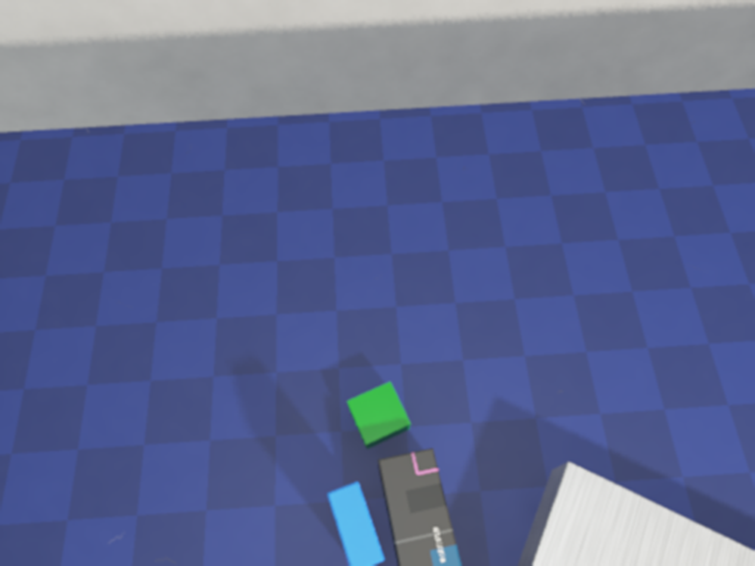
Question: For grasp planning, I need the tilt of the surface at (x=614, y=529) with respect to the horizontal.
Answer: About 0 deg.

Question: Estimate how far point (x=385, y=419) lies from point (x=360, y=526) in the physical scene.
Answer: About 65 mm.

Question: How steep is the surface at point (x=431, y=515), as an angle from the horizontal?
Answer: About 0 deg.

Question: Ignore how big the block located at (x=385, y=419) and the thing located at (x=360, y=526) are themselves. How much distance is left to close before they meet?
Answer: About 21 mm.

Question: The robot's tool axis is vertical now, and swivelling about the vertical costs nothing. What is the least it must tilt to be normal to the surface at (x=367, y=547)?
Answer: About 1 deg.

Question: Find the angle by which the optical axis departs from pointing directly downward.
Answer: About 25 deg.

